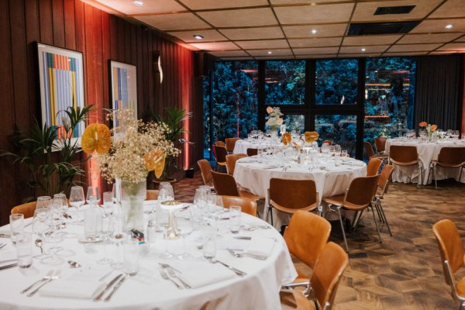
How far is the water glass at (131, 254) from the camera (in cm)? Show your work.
Edge pixels: (131, 237), (131, 275)
Real size parallel to the image plane ≈ 17.1 cm
Size in the image = 275 - 237 = 38 px
Focal length ≈ 390 px
Depth = focal length * real size / size in the image = 390 * 17.1 / 38 = 175.5 cm
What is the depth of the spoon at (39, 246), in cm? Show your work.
Edge pixels: (40, 238), (40, 253)
Real size parallel to the image plane ≈ 8.3 cm
Size in the image = 253 - 238 = 15 px
Depth = focal length * real size / size in the image = 390 * 8.3 / 15 = 215.8 cm
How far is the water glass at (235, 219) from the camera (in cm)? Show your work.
Edge pixels: (235, 205), (235, 233)
Real size parallel to the image plane ≈ 16.8 cm
Size in the image = 233 - 205 = 28 px
Depth = focal length * real size / size in the image = 390 * 16.8 / 28 = 234.0 cm
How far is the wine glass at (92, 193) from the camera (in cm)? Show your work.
Edge pixels: (89, 186), (89, 204)
Real size parallel to the image plane ≈ 12.3 cm
Size in the image = 204 - 186 = 18 px
Depth = focal length * real size / size in the image = 390 * 12.3 / 18 = 266.5 cm
